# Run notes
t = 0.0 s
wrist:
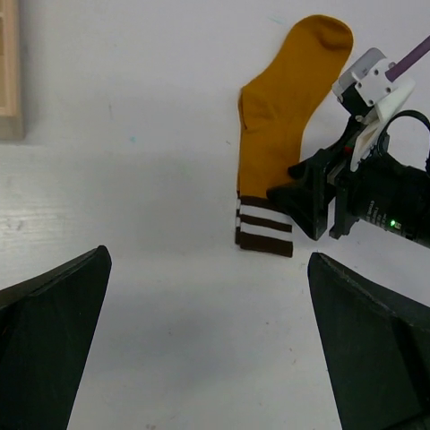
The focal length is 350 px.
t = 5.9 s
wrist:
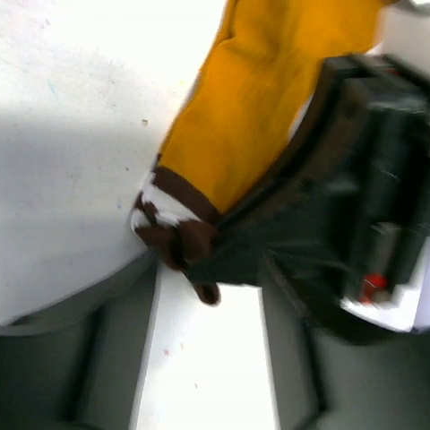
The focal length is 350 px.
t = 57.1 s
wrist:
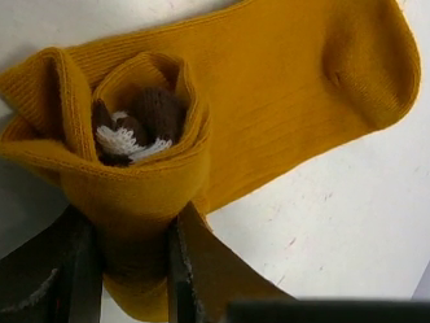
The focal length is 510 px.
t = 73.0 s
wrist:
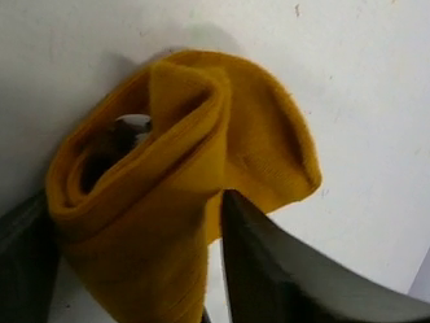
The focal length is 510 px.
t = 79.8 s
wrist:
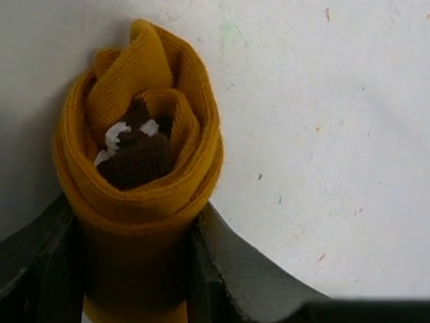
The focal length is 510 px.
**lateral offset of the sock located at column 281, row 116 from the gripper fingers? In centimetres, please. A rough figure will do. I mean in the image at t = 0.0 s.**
right 7

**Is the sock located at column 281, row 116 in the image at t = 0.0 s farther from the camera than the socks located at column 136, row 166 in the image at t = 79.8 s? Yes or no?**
yes

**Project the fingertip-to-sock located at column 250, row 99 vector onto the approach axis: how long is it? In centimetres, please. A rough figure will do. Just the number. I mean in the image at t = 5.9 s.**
10

